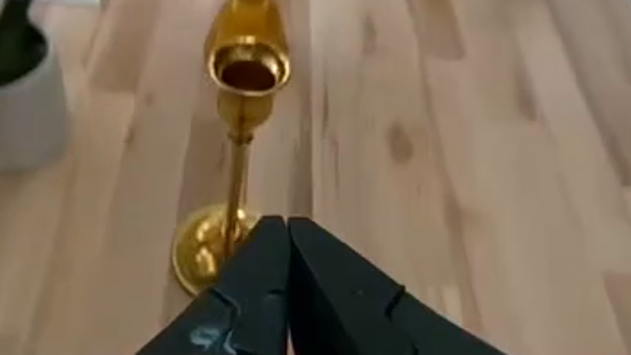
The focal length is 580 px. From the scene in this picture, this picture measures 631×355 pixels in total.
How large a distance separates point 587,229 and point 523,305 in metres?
0.086

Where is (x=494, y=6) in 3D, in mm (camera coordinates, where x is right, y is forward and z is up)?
(167, 567, 163)

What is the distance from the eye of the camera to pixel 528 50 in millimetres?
534

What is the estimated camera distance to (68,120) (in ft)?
1.276

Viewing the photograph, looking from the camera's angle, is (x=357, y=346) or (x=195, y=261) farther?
(x=195, y=261)

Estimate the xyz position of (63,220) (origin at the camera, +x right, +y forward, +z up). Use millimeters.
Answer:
(-163, 355, -28)

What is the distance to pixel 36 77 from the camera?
32.9cm

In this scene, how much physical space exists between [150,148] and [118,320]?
5.01 inches

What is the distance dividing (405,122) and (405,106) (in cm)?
1.7

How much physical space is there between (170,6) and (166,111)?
0.125m

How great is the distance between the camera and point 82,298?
0.329 meters

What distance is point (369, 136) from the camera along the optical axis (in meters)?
0.444

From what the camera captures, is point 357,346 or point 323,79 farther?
point 323,79

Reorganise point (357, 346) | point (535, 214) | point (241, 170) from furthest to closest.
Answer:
point (535, 214)
point (241, 170)
point (357, 346)

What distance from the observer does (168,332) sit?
2.54 inches

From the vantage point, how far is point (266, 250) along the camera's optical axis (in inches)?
3.53

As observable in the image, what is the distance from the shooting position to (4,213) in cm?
35.1

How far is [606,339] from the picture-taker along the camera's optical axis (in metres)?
0.380

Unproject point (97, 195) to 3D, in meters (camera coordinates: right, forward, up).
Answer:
(-0.146, 0.370, -0.012)

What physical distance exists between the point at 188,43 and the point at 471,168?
244mm

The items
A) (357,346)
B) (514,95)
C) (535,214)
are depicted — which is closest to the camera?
(357,346)

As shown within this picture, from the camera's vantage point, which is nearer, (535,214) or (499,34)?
(535,214)

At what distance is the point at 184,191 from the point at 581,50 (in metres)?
0.385
